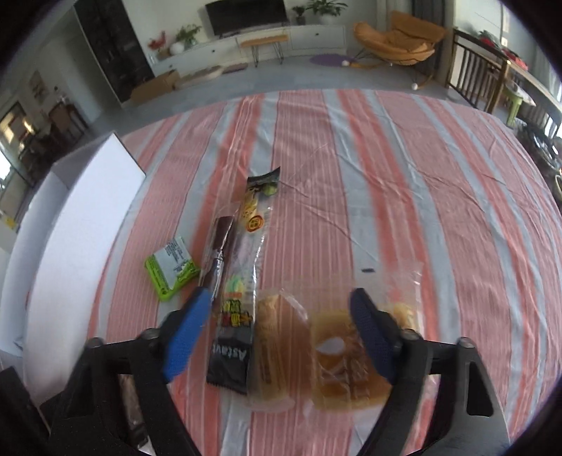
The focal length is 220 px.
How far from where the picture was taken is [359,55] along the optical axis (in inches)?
57.43

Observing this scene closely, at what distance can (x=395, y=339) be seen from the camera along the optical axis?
65 mm

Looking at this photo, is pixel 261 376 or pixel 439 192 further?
pixel 439 192

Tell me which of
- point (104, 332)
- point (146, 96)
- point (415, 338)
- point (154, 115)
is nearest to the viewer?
point (415, 338)

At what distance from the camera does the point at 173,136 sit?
34.6 cm

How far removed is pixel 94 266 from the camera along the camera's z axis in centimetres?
20.3

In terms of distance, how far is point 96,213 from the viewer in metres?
0.203

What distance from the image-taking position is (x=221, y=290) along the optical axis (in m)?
0.181

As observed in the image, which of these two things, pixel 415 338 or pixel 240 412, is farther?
pixel 240 412

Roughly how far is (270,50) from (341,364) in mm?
2666

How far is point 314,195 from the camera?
8.90 inches

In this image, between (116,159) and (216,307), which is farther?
(116,159)

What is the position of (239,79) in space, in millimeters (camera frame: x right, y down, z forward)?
(-376, -1482, 1708)

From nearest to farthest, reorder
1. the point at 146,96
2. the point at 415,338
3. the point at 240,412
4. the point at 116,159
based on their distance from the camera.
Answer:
1. the point at 415,338
2. the point at 240,412
3. the point at 116,159
4. the point at 146,96

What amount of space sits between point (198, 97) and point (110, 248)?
2.028m

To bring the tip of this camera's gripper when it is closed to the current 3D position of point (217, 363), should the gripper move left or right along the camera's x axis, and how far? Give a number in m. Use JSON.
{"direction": "left", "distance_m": 0.046}

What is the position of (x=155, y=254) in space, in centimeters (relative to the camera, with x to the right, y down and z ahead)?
(-13.2, 2.5, 20.5)

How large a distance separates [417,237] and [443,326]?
0.091m

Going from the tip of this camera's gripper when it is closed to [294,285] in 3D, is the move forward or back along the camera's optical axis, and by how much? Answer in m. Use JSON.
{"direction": "forward", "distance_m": 0.054}

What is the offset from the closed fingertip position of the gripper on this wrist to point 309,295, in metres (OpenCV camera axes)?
(0.026, 0.018, 0.047)

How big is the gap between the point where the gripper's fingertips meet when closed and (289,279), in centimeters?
5.8

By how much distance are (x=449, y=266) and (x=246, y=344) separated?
0.198 m

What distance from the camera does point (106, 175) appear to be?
0.211 m

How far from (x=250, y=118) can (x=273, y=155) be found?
115 millimetres

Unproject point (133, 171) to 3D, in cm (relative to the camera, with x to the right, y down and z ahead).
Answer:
(-21.4, -8.9, 26.0)

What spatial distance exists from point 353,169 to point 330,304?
0.509 ft

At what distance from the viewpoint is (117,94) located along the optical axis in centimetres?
209.3
